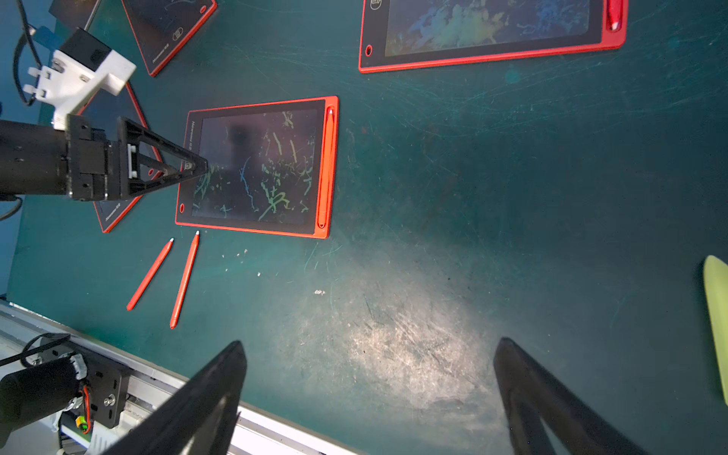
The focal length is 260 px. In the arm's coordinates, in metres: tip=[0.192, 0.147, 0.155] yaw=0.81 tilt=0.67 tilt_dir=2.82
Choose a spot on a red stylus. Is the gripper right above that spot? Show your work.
Red stylus: pixel (327, 169)
Where the gripper would land: (421, 297)
Offset right in the image ≈ -0.097 m
Offset up in the image ≈ 0.121 m
Image right, in the arm's axes = (cos(yaw), sin(yaw)) = (cos(0.81), sin(0.81)) = (0.689, 0.724)
Image up, in the arm's axes = (-sin(yaw), cos(yaw)) = (-0.724, 0.689)
Move = offset right · image right + offset up · image up = -0.097 · (0.689, 0.724) + 0.121 · (-0.724, 0.689) = (-0.154, 0.013) m
Target = tip + move = (0.192, 0.147) + (-0.154, 0.013) = (0.038, 0.160) m
Distance to move = √((-0.154)² + 0.013²) = 0.155 m
Lined up (within 0.02 m)? 0.155 ≥ 0.02, so no
